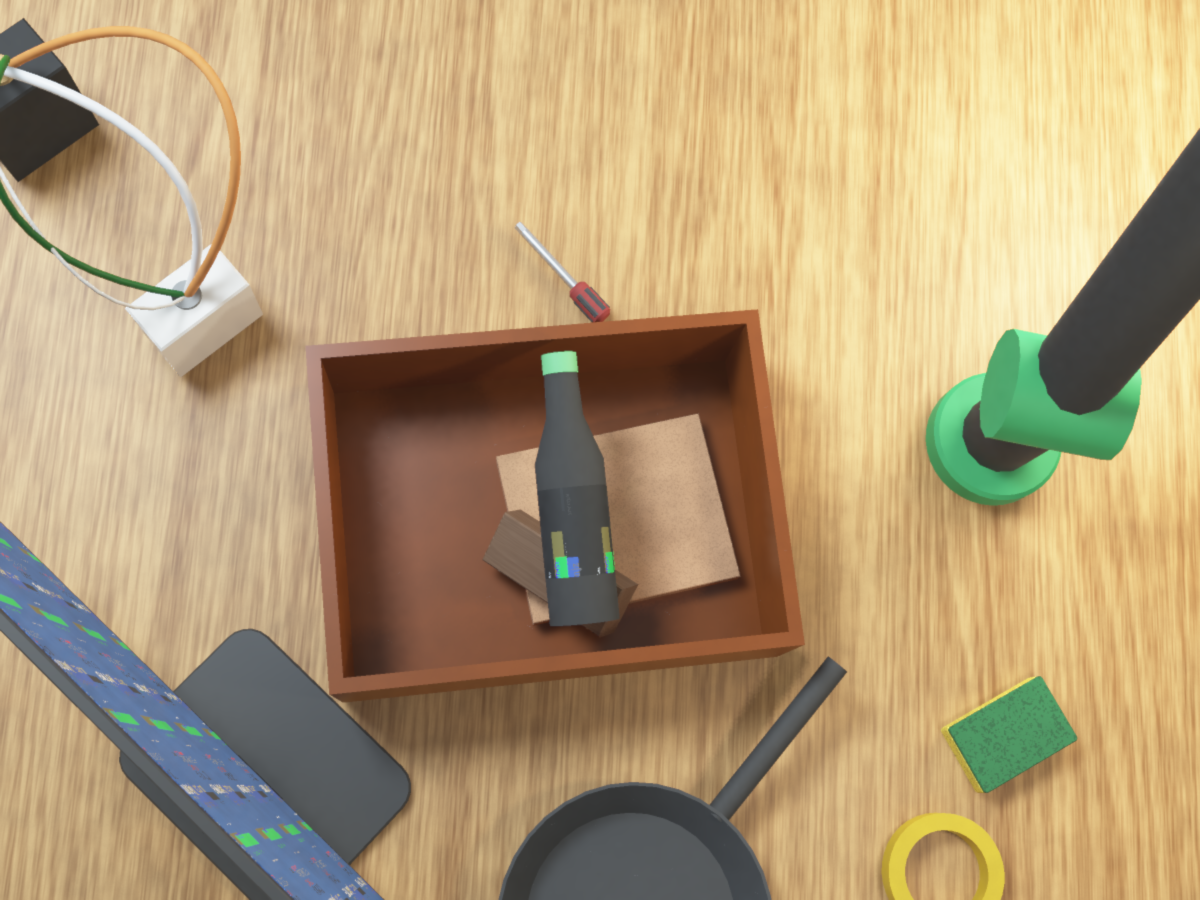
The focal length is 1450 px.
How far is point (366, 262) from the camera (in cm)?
140.4
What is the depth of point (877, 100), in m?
1.486
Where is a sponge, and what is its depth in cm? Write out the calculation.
Location: (1009, 734)
Edges: (959, 763), (1058, 706)
Size in the image = √((1058 - 959)² + (763 - 706)²) = 114 px
True size ≈ 10.8 cm
Distance = focal length × true size / size in the image = 1450 × 10.8 / 114 = 137.4 cm
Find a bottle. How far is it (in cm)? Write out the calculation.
Location: (573, 505)
Edges: (557, 352), (585, 623)
Size in the image = √((585 - 557)² + (623 - 352)²) = 272 px
True size ≈ 23.1 cm
Distance = focal length × true size / size in the image = 1450 × 23.1 / 272 = 123.1 cm
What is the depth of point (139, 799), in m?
1.277
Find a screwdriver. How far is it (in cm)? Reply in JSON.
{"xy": [578, 290], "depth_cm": 139.2}
